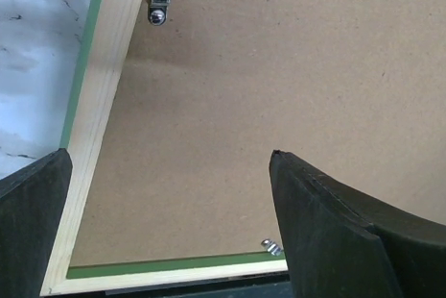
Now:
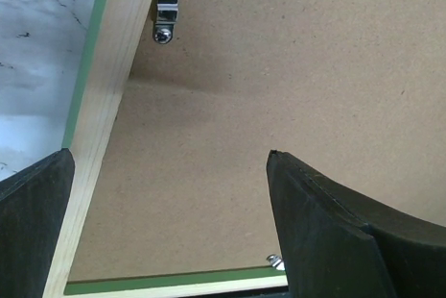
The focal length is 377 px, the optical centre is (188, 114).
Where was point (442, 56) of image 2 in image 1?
[415, 39]
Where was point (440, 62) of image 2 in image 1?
[413, 45]
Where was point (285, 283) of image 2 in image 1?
[280, 270]
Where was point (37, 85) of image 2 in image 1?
[30, 67]
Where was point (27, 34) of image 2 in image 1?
[19, 16]
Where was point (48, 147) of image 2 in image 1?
[40, 129]
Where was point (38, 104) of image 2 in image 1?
[31, 86]
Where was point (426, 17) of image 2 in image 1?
[396, 2]
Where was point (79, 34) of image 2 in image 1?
[68, 16]
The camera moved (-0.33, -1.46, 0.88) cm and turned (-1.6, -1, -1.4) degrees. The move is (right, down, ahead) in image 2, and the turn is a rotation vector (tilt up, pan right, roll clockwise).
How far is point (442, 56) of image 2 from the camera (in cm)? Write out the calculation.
Match in image 1: (415, 39)
Lens distortion: small
Corrected for the turn = (415, 39) rotated by (1.6, 1, 1.4) degrees = (427, 33)
Parallax in y = 33 − 56 = -23 px
Pixels from centre = 33 − 114 = -81 px
Depth = (focal length × move down − pixels from centre × move ahead) / parallax = (377 × (-1.46) − (-81) × 0.88) / (-23) = (-550.42 − (-71.28)) / (-23) = -479.14 / (-23) = 20.8 cm
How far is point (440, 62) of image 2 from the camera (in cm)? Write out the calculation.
Match in image 1: (413, 45)
Lens distortion: small
Corrected for the turn = (413, 45) rotated by (1.6, 1, 1.4) degrees = (425, 39)
Parallax in y = 39 − 62 = -23 px
Pixels from centre = 39 − 114 = -75 px
Depth = (focal length × move down − pixels from centre × move ahead) / parallax = (377 × (-1.46) − (-75) × 0.88) / (-23) = (-550.42 − (-66)) / (-23) = -484.42 / (-23) = 21.1 cm
